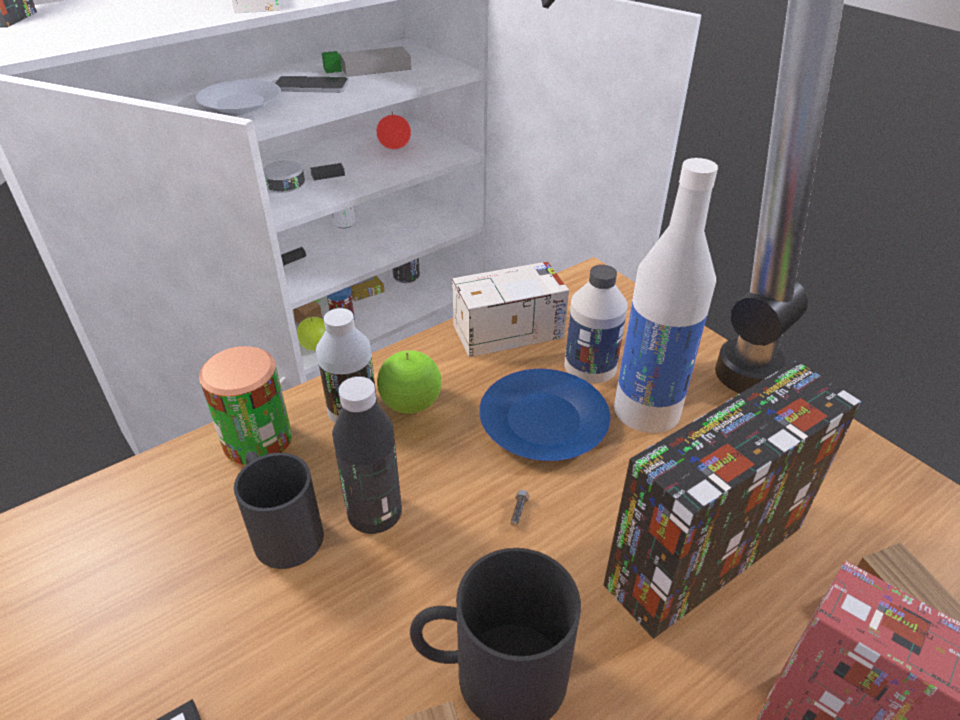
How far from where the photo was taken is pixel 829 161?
2.902 metres

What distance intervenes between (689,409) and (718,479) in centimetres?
31.3

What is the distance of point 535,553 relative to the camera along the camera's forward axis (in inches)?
21.45

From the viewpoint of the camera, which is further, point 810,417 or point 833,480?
point 833,480

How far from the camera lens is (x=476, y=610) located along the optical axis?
1.895ft

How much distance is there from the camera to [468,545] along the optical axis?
2.242 feet

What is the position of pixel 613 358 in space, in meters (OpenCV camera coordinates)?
(0.158, -0.002, 0.845)

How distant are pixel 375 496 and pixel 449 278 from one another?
50.36 inches

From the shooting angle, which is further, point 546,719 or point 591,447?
point 591,447

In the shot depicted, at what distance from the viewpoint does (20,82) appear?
36.28 inches

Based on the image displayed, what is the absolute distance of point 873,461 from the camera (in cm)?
76.7

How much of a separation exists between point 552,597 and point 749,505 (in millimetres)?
172

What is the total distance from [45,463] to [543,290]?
4.506ft

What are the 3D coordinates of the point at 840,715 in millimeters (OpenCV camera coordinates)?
(245, 242, 485)

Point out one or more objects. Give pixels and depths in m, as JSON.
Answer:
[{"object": "bottle", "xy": [342, 357], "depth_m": 0.742}]

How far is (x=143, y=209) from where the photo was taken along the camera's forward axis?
97.8cm

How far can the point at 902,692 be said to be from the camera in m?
0.438

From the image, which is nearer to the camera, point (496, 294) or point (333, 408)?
point (333, 408)
